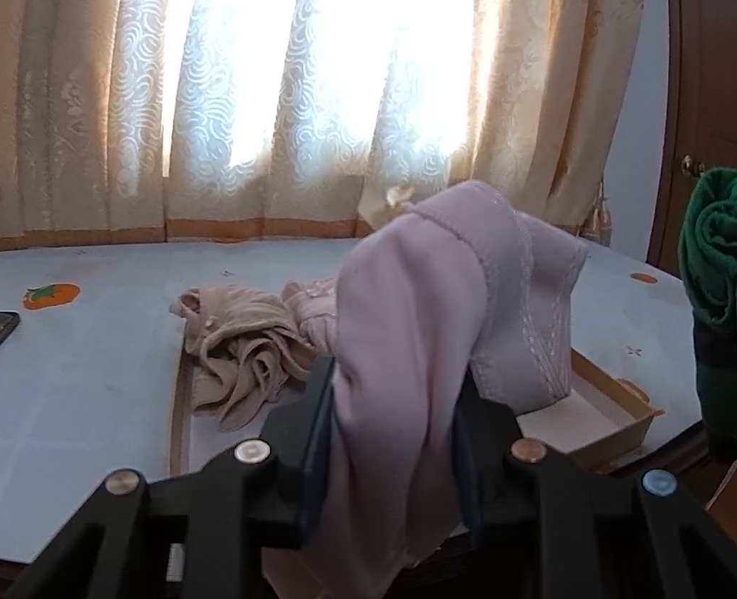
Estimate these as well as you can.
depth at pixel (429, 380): 4.0 in
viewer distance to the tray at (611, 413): 11.5 in
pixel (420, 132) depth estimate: 26.9 in
